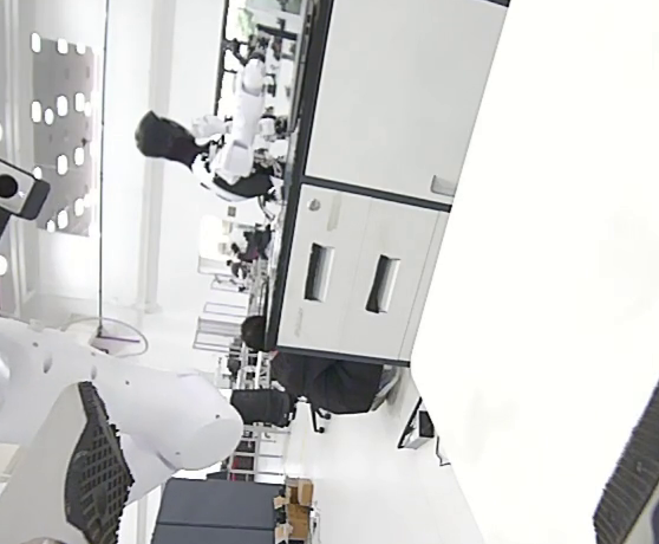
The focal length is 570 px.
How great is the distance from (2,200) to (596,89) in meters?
0.50

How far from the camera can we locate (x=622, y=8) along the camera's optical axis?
18.81 inches

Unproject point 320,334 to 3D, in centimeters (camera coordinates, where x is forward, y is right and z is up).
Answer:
(119.6, -2.6, -12.9)

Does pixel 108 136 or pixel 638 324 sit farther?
pixel 108 136

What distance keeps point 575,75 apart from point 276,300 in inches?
29.97

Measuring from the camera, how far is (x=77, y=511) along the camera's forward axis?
0.09m

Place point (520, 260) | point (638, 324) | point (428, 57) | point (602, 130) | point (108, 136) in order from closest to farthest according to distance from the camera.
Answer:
1. point (638, 324)
2. point (602, 130)
3. point (520, 260)
4. point (428, 57)
5. point (108, 136)

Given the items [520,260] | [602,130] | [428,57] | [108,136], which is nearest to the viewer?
[602,130]

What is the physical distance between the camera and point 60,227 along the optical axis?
290.92 inches

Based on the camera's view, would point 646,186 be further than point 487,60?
No

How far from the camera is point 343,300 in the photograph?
116.3cm

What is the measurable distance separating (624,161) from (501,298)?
21.6 centimetres

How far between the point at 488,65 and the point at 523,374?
660mm

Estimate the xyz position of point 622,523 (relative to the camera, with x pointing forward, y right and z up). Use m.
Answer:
(0.076, 0.044, -0.038)

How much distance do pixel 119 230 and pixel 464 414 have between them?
7.31 metres

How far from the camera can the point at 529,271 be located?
559mm

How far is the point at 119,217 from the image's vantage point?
7379mm

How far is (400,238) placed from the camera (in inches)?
43.45

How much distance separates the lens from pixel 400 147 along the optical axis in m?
1.04

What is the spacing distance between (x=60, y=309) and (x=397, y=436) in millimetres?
5903

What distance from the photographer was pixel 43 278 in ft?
24.67

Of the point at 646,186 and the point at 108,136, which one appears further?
the point at 108,136

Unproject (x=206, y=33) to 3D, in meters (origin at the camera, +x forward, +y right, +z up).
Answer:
(7.043, -1.427, 2.724)
